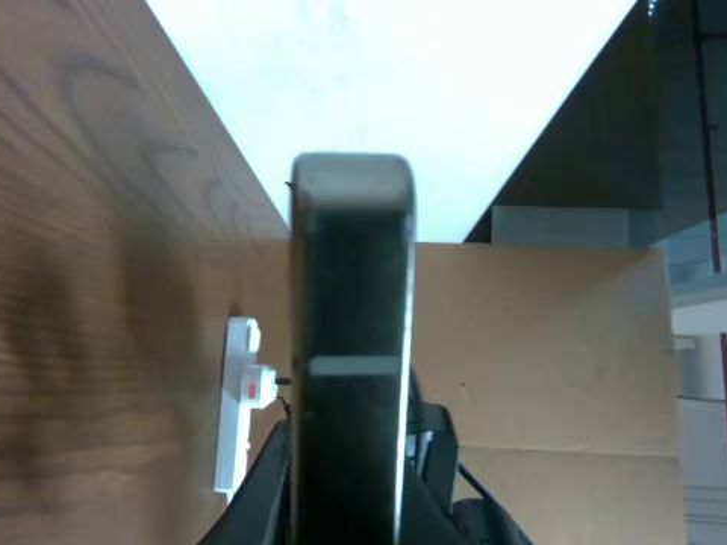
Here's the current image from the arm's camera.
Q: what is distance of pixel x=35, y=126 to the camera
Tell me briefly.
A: Approximately 24.7cm.
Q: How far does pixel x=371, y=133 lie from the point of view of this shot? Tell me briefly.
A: It's roughly 56.9cm from the lens.
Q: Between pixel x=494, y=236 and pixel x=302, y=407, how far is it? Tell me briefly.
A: Just about 104.2cm.
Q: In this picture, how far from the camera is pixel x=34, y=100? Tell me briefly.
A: I'd say 24.5cm.
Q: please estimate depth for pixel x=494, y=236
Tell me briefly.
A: It's roughly 105.9cm from the lens.
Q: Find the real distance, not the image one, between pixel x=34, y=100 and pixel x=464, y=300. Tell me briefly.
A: roughly 86.8cm
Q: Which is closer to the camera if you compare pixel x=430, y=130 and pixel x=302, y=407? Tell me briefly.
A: Closer: pixel x=302, y=407
